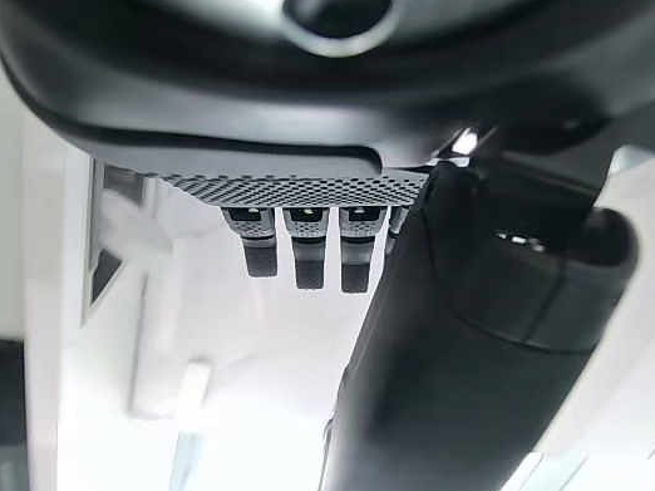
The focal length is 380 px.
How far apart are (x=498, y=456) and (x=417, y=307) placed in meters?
0.03

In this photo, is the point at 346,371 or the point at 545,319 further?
the point at 346,371

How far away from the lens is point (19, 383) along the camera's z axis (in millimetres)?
507

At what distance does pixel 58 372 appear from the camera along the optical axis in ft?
1.56

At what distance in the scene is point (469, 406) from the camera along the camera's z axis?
6.2cm

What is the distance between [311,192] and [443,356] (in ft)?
0.19

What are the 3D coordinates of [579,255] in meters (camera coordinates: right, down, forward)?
(0.035, 0.001, 0.053)

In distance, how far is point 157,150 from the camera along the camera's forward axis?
64mm

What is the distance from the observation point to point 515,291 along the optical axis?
55mm

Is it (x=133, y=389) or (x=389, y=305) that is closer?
(x=389, y=305)

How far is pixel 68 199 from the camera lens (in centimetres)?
39.8

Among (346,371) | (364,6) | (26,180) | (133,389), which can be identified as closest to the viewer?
(364,6)

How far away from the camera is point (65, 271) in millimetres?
427

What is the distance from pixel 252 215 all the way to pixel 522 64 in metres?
0.12

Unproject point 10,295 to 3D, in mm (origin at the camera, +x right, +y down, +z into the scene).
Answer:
(-379, 61, 461)

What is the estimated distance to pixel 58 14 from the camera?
4.9 cm

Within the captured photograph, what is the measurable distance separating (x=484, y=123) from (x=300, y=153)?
29mm

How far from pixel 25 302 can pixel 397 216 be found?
0.49 meters

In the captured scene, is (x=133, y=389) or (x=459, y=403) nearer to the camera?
(x=459, y=403)

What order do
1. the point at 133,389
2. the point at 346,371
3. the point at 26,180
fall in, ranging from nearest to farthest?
the point at 346,371
the point at 26,180
the point at 133,389

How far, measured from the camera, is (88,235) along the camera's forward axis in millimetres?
446

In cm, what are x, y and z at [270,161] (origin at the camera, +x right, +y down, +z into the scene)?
(-1.0, -1.4, 6.8)

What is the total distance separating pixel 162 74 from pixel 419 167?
0.05 m
